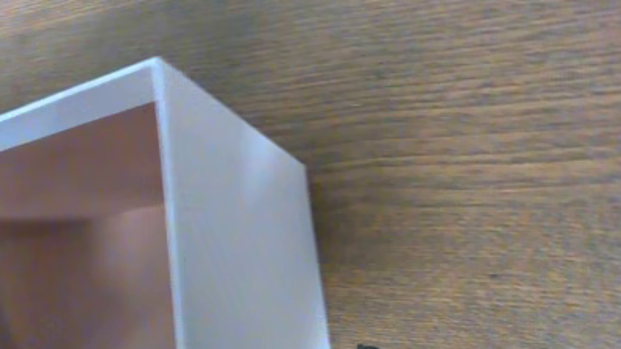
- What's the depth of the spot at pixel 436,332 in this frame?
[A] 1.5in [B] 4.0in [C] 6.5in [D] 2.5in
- [C]
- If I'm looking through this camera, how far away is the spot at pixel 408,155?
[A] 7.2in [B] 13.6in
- [A]
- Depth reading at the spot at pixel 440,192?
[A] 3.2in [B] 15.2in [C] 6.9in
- [C]
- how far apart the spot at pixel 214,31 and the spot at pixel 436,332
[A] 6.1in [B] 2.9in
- [A]
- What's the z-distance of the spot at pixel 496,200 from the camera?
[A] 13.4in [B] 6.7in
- [B]
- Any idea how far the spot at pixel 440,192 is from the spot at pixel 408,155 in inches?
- 0.7in
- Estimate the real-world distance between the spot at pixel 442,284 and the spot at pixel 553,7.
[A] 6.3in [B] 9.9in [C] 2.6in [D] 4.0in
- [D]
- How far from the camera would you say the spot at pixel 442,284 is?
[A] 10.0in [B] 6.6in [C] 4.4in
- [B]
